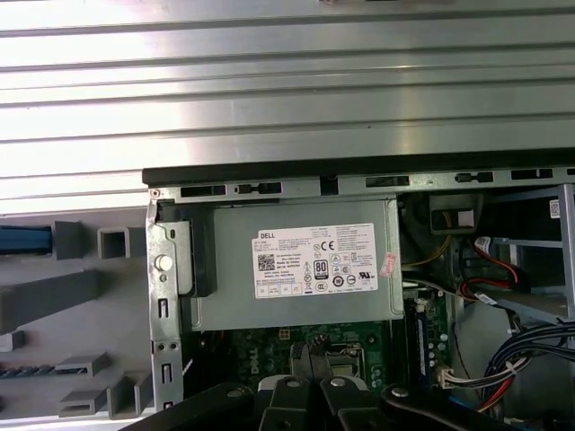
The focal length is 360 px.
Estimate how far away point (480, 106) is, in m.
0.39
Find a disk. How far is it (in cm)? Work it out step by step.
Pixel: (22, 241)
Edges: (26, 227), (26, 253)
Apparent span = 253 - 227 = 26 px
Physical span ≈ 2.2 cm
Distance from the camera = focal length × physical span / apparent span = 360 × 2.2 / 26 = 30.5 cm
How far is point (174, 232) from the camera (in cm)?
20.9
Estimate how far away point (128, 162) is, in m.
0.38
